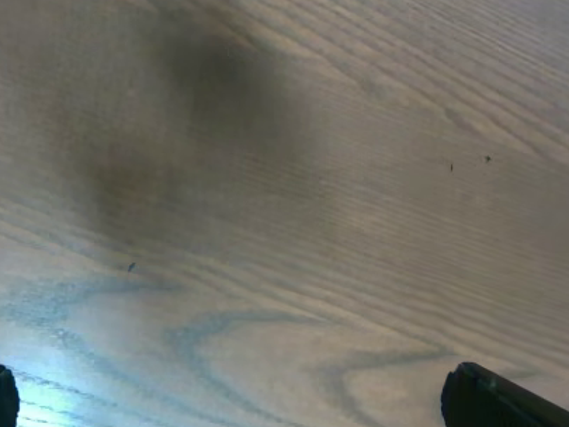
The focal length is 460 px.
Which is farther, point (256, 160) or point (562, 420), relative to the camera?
point (256, 160)

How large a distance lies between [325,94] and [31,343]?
26.9 centimetres

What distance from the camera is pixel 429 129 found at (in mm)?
387

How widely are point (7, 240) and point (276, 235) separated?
0.577ft

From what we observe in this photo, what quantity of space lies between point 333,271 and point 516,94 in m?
0.237

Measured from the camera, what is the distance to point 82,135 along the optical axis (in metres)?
0.288

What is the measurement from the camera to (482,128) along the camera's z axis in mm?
407

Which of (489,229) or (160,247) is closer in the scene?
(160,247)

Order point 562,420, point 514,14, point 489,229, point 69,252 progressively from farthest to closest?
point 514,14 → point 489,229 → point 69,252 → point 562,420

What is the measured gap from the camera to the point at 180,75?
0.318 m

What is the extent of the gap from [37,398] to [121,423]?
5.4 cm

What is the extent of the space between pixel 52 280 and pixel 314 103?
0.224 m

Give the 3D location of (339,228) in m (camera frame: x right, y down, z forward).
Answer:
(0.039, 0.011, 0.346)

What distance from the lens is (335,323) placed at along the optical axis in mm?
335

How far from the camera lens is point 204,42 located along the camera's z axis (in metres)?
0.327

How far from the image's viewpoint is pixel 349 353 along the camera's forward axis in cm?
33.6

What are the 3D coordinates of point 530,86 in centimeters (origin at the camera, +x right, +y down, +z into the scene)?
(21.6, -11.2, 43.3)

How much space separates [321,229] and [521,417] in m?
0.266

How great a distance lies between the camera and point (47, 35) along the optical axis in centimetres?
28.8

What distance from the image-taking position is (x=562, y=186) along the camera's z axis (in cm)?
43.1

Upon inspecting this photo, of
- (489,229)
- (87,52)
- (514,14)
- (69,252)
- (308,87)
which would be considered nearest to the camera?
(69,252)

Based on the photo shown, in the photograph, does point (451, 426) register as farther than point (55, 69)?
No

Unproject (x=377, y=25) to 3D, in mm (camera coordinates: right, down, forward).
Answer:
(73, -151, 383)
